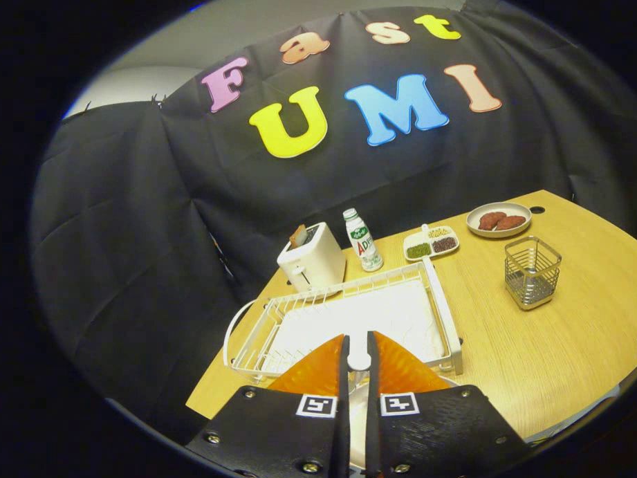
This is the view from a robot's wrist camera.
the bottle seen at 362,241 → the surface at 270,189 length ... 526 millimeters
the dish rack seen at 342,320 to the surface at 448,295 dist ... 237 millimeters
nearest pick (the bottle seen at 362,241, the dish rack seen at 342,320) ... The dish rack
